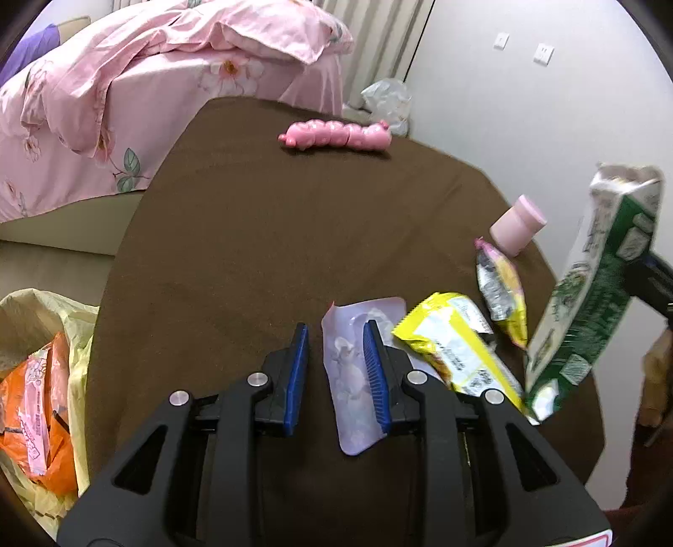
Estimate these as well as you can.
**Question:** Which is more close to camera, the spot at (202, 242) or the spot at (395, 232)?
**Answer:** the spot at (202, 242)

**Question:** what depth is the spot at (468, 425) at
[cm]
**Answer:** around 6.2cm

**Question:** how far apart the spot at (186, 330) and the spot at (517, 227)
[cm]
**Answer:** around 34.2cm

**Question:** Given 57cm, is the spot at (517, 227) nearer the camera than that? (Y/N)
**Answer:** Y

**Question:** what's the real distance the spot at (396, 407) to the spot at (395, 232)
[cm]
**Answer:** around 16.5cm

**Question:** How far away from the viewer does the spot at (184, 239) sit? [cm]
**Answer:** around 14.3cm

